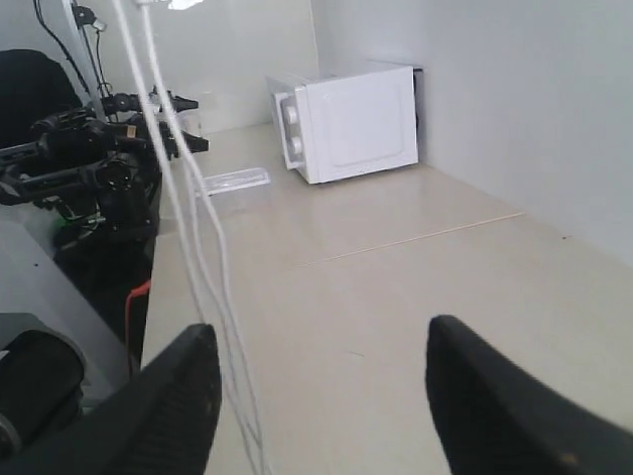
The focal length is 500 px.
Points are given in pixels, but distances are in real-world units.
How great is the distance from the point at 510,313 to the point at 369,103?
696 millimetres

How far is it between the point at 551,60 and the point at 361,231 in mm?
432

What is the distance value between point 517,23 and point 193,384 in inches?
36.50

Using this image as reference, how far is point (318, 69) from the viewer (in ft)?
6.944

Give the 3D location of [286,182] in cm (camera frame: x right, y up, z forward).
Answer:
(-8.0, 14.9, 132.5)

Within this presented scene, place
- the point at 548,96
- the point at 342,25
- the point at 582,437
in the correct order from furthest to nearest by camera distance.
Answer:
the point at 342,25, the point at 548,96, the point at 582,437

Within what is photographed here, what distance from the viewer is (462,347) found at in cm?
9.8

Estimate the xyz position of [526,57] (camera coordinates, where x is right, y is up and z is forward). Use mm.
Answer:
(357, 305, 841)

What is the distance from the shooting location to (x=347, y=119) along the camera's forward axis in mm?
1205

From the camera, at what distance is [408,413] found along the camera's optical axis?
536mm

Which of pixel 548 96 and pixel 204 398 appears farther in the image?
pixel 548 96

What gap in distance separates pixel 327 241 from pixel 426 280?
0.779ft

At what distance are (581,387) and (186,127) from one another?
1.776m

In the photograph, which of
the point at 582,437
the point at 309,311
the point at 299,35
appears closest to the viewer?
the point at 582,437

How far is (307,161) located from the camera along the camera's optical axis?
1222 millimetres

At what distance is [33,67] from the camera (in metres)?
2.090

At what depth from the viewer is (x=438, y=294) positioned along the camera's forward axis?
28.81 inches

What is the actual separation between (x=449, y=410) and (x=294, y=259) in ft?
2.672

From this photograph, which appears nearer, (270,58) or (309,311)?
(309,311)

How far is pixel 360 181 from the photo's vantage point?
4.075 feet

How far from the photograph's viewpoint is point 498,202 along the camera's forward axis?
1005mm

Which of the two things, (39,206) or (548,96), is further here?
(39,206)

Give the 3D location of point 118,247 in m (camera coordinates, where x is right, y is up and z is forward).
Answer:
(-0.493, -0.025, 1.242)
